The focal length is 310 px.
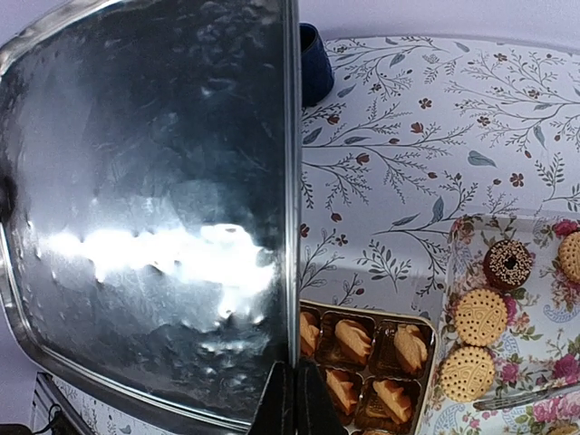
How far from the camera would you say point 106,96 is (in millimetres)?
106

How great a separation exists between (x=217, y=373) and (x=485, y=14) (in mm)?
505

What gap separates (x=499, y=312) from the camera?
207mm

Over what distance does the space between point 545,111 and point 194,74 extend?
0.38 meters

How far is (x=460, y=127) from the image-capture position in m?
0.30

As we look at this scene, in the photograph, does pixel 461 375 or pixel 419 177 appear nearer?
pixel 461 375

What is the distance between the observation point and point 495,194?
0.26 meters

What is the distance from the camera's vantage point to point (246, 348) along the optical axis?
0.10 m

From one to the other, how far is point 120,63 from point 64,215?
0.07 metres

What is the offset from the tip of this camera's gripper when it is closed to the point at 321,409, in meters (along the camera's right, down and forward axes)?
(0.006, -0.005, -0.029)

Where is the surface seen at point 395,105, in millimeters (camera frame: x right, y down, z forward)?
(127, -133, 345)

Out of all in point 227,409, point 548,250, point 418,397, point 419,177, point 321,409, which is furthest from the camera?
point 419,177

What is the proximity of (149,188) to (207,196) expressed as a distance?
0.080ft

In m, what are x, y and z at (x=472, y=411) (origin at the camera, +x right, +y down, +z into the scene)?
(0.151, 0.163, 0.190)

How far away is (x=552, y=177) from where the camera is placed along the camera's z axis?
23.7 centimetres

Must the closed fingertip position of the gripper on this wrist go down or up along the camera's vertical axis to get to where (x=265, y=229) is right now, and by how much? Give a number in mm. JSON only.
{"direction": "up", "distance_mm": 48}

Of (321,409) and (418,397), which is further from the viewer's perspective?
(418,397)

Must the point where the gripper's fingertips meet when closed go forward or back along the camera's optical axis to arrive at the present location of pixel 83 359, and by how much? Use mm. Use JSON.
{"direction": "forward", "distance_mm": 28}

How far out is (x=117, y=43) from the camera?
10.4cm

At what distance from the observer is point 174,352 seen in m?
0.11

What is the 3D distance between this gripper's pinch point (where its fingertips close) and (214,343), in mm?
31

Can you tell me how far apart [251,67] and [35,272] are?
15.1 centimetres

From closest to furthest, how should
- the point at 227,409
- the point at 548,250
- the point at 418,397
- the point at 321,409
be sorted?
1. the point at 321,409
2. the point at 227,409
3. the point at 418,397
4. the point at 548,250

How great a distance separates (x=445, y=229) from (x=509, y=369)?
0.14m

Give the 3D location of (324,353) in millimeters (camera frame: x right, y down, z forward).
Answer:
(27, 111, 230)

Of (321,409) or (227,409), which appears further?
(227,409)

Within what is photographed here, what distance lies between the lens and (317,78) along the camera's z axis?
36.1cm
